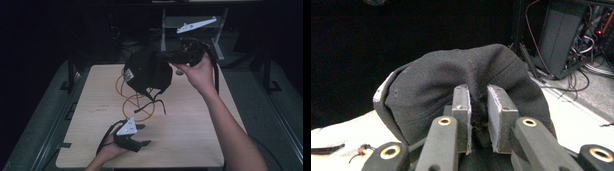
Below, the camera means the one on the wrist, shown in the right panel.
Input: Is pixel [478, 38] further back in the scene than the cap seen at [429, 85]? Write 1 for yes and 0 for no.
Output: 1
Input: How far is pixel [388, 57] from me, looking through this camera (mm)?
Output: ~1088 mm
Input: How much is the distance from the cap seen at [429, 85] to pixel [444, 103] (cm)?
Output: ~2.0 cm
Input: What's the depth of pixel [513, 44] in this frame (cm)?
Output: ~149.0 cm
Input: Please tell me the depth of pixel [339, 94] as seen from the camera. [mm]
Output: ~1092 mm
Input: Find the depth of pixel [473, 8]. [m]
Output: ~1.150 m
